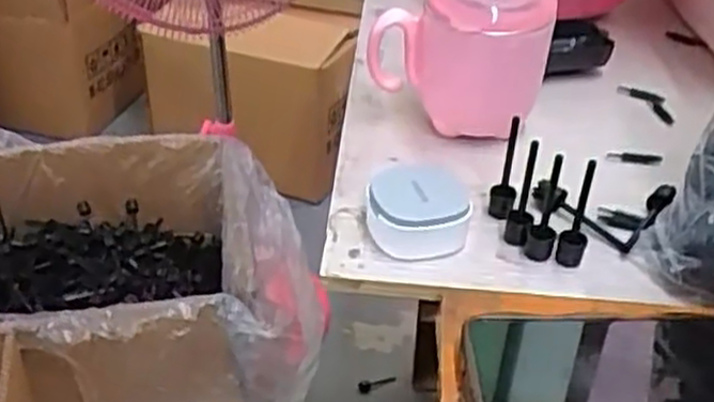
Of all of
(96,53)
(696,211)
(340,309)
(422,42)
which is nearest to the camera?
(696,211)

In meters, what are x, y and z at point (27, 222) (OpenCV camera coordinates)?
(-0.437, 0.029, 1.076)

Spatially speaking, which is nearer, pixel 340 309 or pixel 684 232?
pixel 684 232

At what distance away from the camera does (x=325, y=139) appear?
5.487ft

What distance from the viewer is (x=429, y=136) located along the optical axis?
555 millimetres

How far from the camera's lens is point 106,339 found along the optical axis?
0.78 m

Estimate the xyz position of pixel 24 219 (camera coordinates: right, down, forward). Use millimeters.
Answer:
(-441, 24, 1074)

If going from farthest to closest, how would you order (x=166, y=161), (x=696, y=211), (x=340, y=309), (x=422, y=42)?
(x=340, y=309), (x=166, y=161), (x=422, y=42), (x=696, y=211)

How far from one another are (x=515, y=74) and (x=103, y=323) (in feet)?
1.51

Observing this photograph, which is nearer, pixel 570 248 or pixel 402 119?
pixel 570 248

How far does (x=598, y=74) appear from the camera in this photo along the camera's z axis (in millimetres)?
628

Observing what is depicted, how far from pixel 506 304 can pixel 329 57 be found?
46.66 inches

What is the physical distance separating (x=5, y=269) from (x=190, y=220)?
242 millimetres

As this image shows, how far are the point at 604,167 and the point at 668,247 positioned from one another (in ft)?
0.34

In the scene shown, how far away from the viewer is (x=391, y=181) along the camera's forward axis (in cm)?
48.3

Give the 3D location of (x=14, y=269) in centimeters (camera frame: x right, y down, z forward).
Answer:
(-42.9, 8.6, 101.3)

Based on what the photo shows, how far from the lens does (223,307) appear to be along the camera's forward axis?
0.81m

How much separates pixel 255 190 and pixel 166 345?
326mm

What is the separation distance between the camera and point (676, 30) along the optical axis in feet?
2.20

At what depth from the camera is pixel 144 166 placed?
1.07m

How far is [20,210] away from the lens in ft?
3.51

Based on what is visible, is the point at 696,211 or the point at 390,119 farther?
the point at 390,119

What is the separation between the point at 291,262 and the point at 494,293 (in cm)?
64.0
